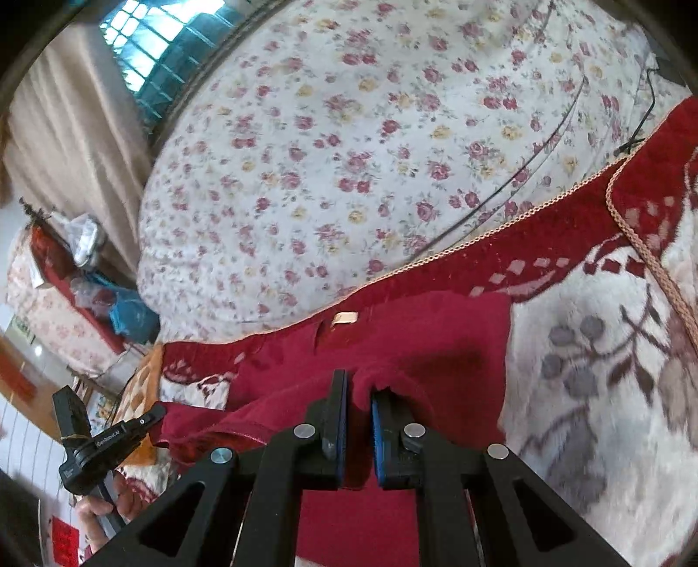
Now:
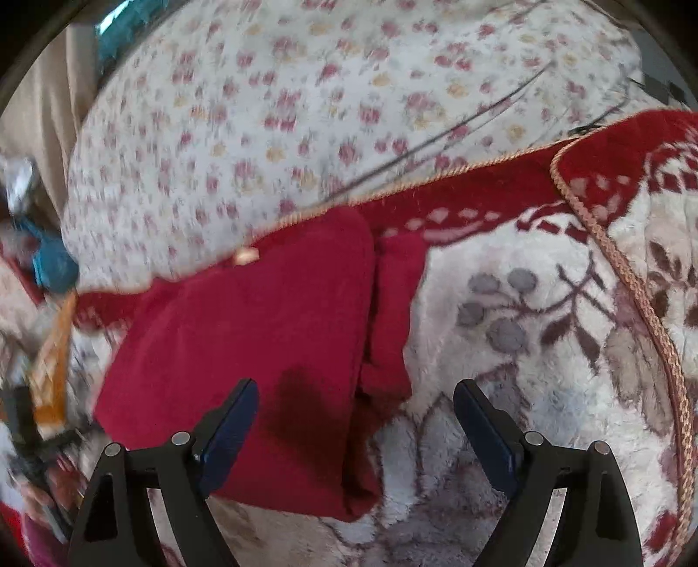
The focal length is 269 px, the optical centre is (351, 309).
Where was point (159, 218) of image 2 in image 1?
[246, 277]
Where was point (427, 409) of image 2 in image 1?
[520, 449]
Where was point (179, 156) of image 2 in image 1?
[259, 220]
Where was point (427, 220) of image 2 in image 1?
[507, 272]
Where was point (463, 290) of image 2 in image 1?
[544, 343]
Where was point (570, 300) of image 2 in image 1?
[632, 340]
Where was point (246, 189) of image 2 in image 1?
[333, 250]
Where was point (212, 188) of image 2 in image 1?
[298, 250]
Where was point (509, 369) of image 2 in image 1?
[582, 412]
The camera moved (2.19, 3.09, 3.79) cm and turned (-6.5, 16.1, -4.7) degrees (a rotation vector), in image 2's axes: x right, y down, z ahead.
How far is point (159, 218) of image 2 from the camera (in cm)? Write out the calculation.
In image 1: (246, 277)
Lens distortion: too large to triangulate
Estimated depth ~ 39.3 cm
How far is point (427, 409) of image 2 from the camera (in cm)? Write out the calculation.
In image 1: (520, 449)
Lens distortion: too large to triangulate
Estimated depth ~ 14.3 cm
